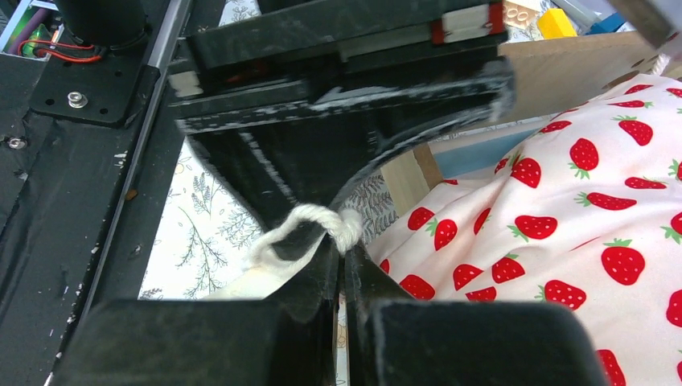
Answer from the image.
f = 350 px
depth of point 385,47 (centimetres): 9.6
spatial distance point 378,127 to point 374,292 (centimetres): 4.7
point 83,98 observed depth (centimetres): 28.8
measured depth of point 252,169 (centimetres): 12.9
3D distance between point 207,259 and point 476,212 (centimetres): 21.0
depth at point 207,259 (centimetres): 27.7
spatial distance point 385,47 to point 252,169 (centimetres): 6.4
